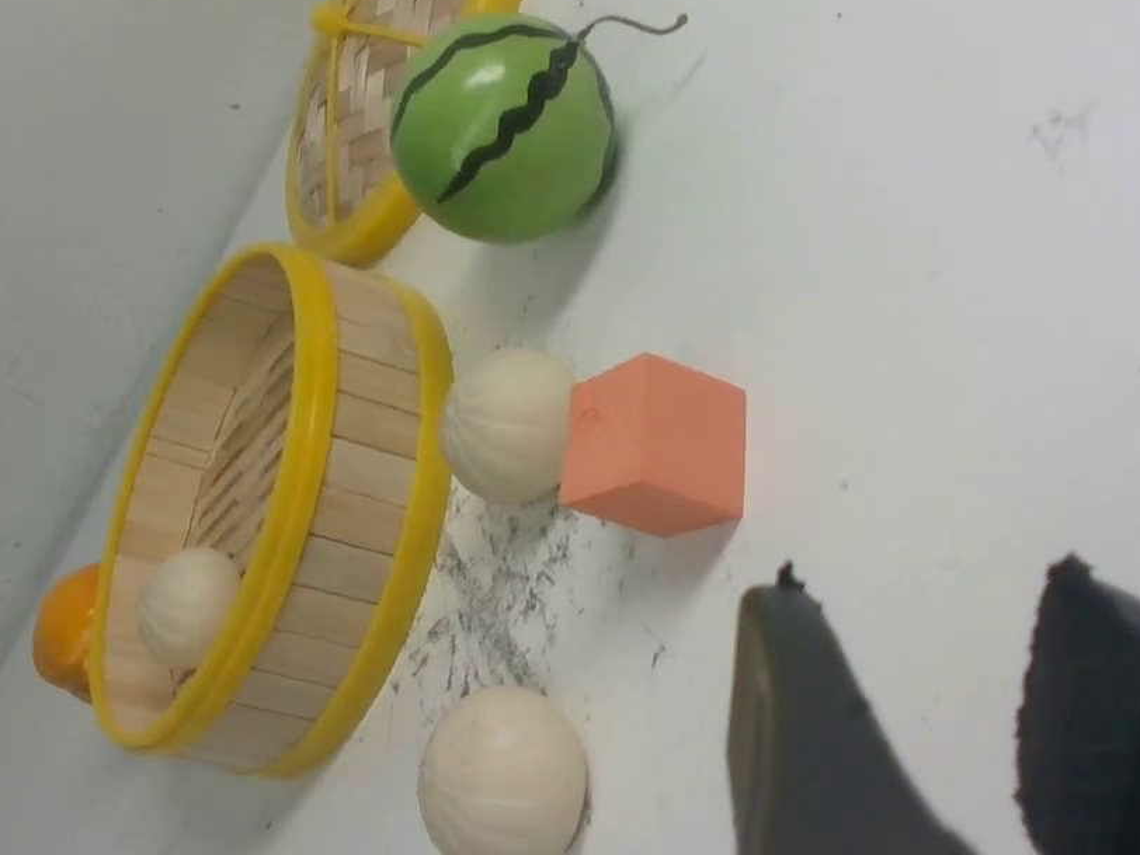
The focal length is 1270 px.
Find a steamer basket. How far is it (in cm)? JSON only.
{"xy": [289, 473], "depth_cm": 45.2}
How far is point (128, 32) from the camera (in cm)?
75.9
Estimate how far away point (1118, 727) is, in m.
0.09
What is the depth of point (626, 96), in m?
0.45
